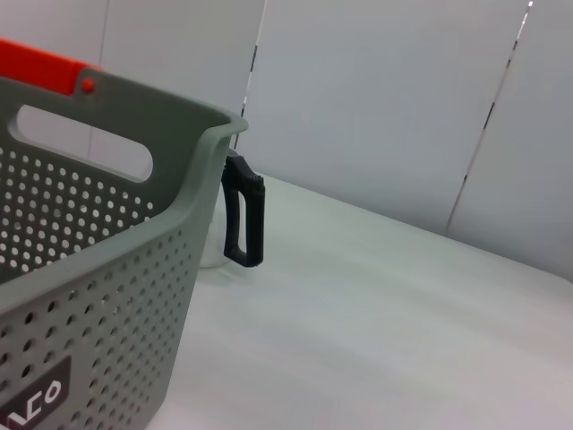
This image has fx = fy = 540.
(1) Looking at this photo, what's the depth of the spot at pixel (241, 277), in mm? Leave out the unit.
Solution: 563
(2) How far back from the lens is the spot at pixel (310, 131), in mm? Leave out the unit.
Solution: 917
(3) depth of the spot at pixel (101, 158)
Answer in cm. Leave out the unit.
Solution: 63.8
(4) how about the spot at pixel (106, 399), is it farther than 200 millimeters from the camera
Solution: Yes
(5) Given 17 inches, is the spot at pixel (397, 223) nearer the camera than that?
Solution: No
